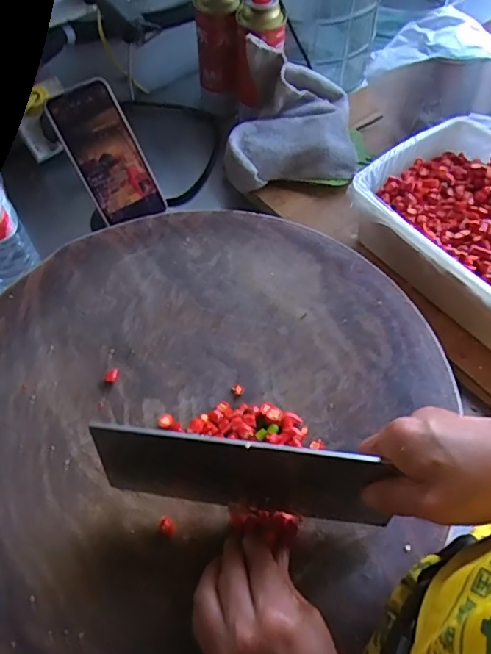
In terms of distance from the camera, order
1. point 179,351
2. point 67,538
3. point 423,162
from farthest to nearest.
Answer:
point 423,162, point 179,351, point 67,538

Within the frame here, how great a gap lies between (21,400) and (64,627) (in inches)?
7.50

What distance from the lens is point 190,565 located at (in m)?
0.380

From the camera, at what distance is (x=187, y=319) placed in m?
0.503

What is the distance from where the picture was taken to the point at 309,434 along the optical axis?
431 millimetres

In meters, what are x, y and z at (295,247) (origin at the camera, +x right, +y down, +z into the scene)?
(0.054, -0.086, 0.547)

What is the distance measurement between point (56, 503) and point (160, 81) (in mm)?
645

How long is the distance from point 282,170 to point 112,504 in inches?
17.81

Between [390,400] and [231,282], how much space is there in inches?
7.71

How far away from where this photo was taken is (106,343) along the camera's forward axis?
49.1cm

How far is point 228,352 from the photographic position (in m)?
0.482

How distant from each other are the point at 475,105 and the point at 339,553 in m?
0.574

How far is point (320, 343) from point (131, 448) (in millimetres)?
216

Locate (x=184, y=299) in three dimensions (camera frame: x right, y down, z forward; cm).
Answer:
(-6.1, -2.8, 51.4)

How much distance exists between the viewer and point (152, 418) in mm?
448

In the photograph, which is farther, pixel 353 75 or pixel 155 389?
pixel 353 75

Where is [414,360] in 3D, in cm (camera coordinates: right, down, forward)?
(15.6, 3.1, 46.9)

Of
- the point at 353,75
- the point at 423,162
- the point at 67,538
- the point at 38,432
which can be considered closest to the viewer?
the point at 67,538

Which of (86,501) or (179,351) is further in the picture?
(179,351)

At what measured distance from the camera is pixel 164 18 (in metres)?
0.700

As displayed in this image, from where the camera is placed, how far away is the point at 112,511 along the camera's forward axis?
0.405 metres

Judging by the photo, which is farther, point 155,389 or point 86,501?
point 155,389

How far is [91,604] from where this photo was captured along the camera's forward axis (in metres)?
0.367
